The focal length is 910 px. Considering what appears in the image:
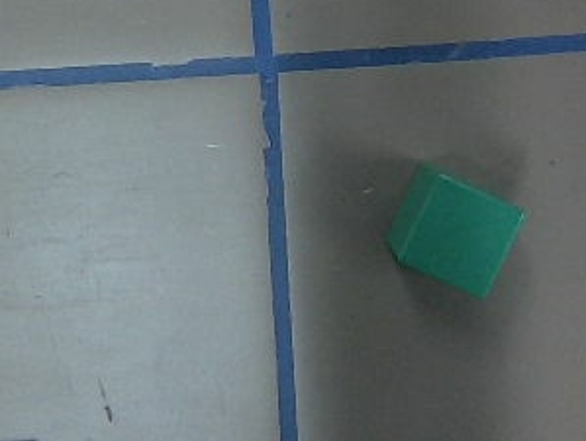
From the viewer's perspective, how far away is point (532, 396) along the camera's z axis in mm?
535

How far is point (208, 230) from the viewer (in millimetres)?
510

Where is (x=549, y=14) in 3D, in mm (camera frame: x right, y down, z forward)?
(139, -111, 492)

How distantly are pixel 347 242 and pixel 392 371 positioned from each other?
0.079 meters

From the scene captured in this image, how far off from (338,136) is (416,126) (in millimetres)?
43

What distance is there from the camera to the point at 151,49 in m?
0.488

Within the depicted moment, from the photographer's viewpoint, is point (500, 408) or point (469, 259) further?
point (500, 408)

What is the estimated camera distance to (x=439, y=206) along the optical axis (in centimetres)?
45.8

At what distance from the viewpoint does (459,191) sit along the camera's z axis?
0.456m

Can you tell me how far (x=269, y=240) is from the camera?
51.2 centimetres

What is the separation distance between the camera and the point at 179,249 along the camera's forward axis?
1.678ft

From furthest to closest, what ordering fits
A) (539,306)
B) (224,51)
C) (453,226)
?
1. (539,306)
2. (224,51)
3. (453,226)

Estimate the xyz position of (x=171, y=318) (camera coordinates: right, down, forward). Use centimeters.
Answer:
(-6.9, 5.5, 51.9)

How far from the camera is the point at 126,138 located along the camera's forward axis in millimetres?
498

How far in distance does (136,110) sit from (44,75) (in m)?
0.054

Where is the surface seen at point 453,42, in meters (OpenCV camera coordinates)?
(0.087, -0.097, 0.493)

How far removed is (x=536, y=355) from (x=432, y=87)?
163 mm

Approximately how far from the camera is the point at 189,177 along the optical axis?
503mm

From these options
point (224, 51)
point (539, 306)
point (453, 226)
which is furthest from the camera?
point (539, 306)

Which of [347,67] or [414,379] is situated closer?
[347,67]

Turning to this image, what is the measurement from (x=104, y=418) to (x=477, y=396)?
0.212 metres

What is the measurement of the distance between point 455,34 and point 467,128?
0.170ft
